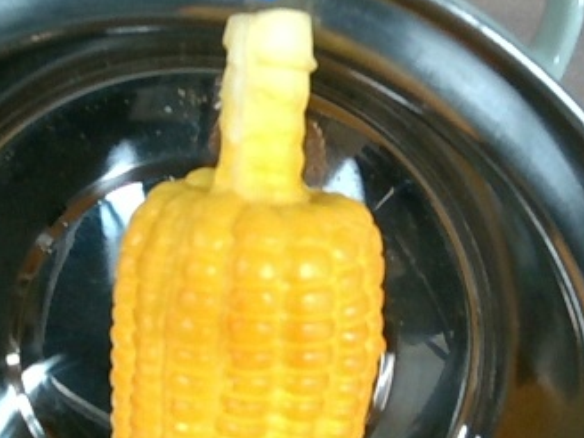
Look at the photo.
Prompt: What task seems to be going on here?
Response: An ear of corn, probably a toy, seems to be getting put into or picked up from a shiny metal bowl.

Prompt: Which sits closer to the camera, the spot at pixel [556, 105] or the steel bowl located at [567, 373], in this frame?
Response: The spot at pixel [556, 105] sits closer.

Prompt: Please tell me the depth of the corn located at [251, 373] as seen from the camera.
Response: Its depth is about 110 mm.

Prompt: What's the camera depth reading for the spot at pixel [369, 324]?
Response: It's 117 mm away.

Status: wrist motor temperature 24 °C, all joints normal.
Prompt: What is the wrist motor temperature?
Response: 24 °C

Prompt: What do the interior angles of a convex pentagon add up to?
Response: The interior angles of a convex pentagon add up to 540 degrees.

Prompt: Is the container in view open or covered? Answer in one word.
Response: Open

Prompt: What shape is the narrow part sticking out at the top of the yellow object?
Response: A short, blunt-ended stub

